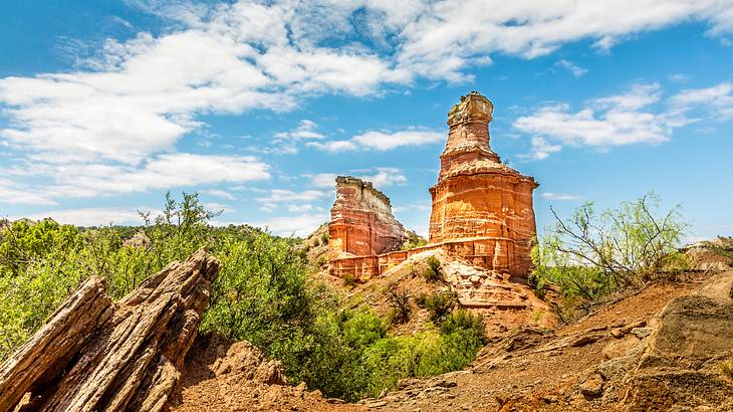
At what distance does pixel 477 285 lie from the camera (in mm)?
34125

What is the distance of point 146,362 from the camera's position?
31.3 ft

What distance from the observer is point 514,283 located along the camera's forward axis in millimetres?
34906

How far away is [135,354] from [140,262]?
6630 millimetres

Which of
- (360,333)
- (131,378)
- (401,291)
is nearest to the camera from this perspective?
(131,378)

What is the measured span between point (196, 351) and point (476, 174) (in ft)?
98.2

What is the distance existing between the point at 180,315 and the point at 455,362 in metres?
13.9

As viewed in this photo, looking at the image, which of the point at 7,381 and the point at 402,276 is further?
the point at 402,276

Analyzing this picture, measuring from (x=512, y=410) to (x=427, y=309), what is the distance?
25742mm

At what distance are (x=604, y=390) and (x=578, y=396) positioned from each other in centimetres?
38

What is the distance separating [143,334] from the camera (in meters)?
9.87

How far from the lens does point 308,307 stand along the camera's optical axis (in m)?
17.7

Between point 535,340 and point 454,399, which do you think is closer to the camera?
point 454,399

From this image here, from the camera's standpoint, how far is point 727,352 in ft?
20.1

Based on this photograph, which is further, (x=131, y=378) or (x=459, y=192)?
(x=459, y=192)

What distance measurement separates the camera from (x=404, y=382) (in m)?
12.5

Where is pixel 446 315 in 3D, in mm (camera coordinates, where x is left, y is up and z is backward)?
(-5227, -7133, -31547)

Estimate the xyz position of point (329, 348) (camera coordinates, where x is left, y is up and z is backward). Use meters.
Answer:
(1.30, -5.03, -17.06)

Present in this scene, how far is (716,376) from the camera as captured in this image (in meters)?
5.75

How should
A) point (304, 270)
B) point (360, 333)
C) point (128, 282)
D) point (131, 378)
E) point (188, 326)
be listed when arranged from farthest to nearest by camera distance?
point (360, 333)
point (304, 270)
point (128, 282)
point (188, 326)
point (131, 378)

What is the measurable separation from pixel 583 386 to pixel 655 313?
13.6 feet

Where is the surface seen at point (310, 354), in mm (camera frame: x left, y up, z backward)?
(1925, -5115, -16641)

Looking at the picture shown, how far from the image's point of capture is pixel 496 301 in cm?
3262
